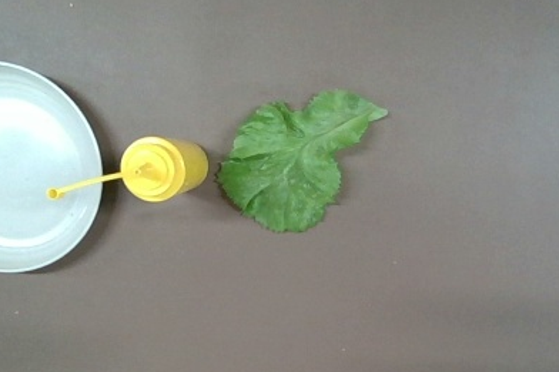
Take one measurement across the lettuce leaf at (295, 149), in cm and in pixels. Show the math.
True size ~ 14.3 cm
Edges: (254, 217), (331, 90)
Size in the image = sqrt((331 - 254)**2 + (217 - 90)**2) = 149 px
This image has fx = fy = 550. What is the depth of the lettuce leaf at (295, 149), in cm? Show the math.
Depth = focal length * true size / size in the image = 550 * 14.3 / 149 = 52.8 cm
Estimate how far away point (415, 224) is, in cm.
55.6
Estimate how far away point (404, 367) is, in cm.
58.6
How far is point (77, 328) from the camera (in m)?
0.578
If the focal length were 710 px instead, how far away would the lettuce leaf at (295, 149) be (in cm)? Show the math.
Depth = focal length * true size / size in the image = 710 * 14.3 / 149 = 68.1 cm
